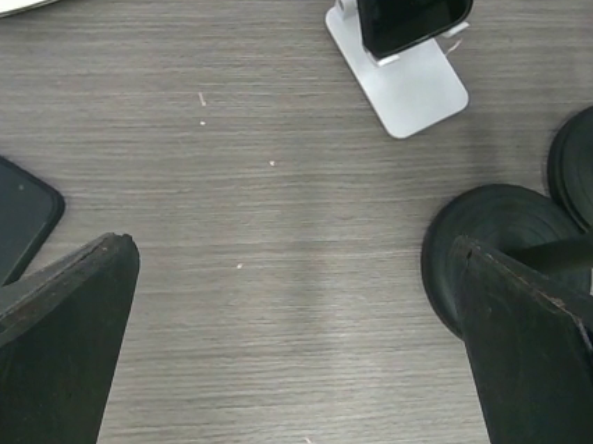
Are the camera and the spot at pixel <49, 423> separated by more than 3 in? Yes
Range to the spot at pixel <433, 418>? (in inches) 13.8 in
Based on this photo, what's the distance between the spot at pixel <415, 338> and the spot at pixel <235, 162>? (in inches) 6.5 in
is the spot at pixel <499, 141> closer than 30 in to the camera Yes
